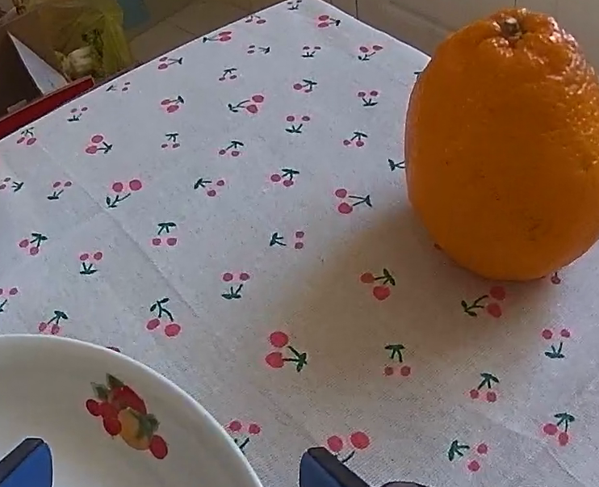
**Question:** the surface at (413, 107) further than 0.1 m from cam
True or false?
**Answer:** true

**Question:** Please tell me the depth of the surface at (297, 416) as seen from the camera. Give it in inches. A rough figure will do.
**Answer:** 8

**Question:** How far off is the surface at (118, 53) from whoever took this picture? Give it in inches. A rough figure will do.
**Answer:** 45

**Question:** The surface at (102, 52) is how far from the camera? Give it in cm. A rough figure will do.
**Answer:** 114

